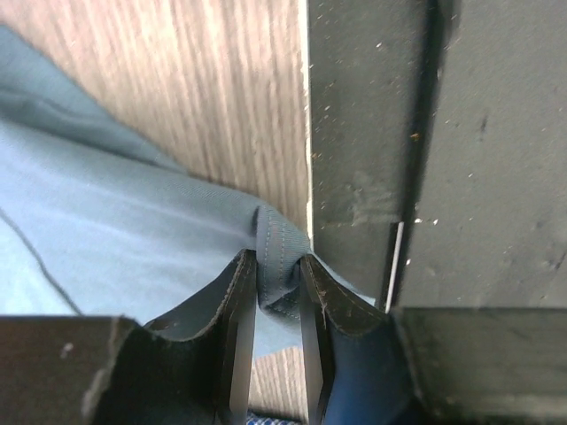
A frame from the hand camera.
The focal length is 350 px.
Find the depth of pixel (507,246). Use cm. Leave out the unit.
14.1
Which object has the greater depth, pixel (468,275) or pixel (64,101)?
pixel (468,275)
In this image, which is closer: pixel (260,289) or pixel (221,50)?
pixel (221,50)
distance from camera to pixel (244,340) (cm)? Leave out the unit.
9.5
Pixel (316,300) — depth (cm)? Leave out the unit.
8.9
